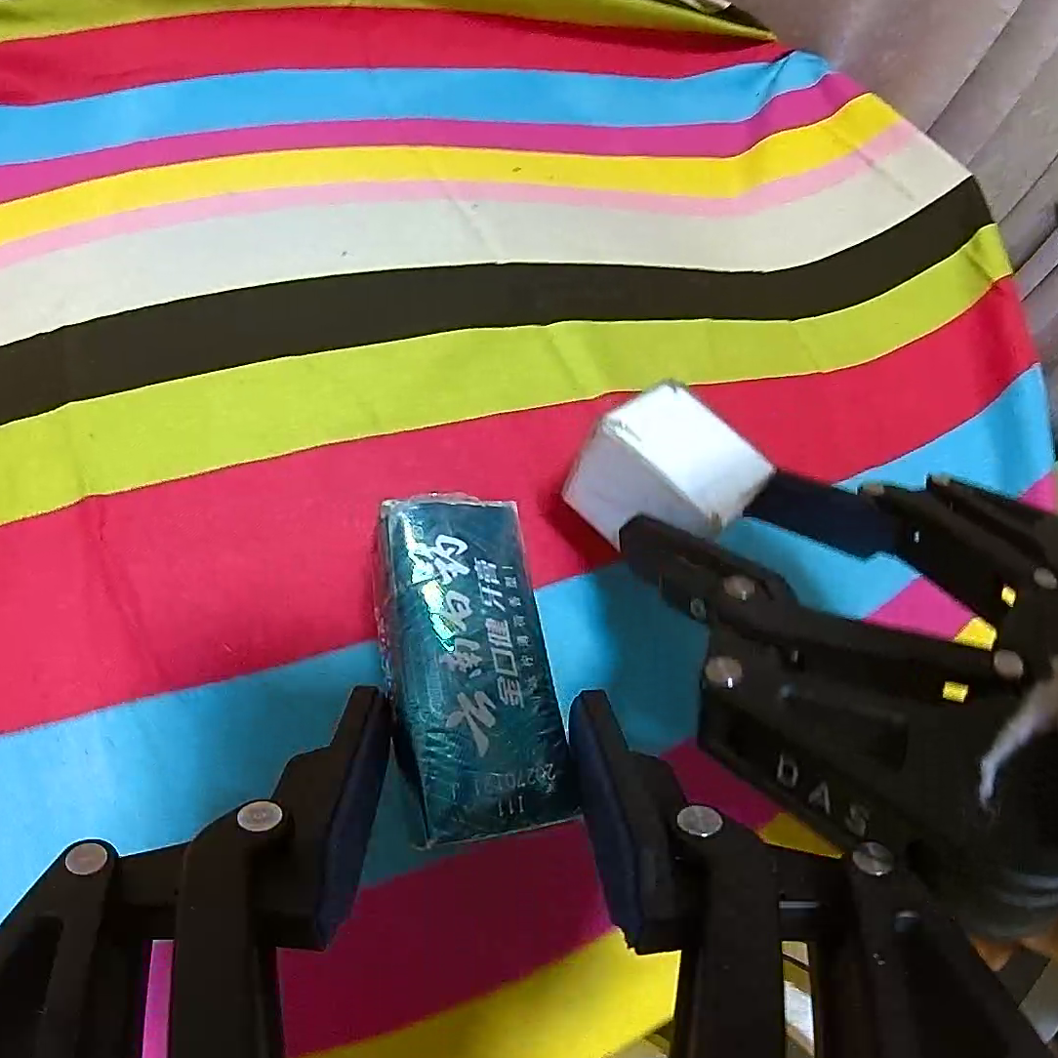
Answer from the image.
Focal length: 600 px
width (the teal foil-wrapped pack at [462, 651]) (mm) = 30
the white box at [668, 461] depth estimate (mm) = 151
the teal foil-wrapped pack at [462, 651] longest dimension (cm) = 6.6
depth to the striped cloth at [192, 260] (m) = 0.220
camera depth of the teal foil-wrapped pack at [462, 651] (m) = 0.107
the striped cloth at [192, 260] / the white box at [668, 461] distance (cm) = 21.3
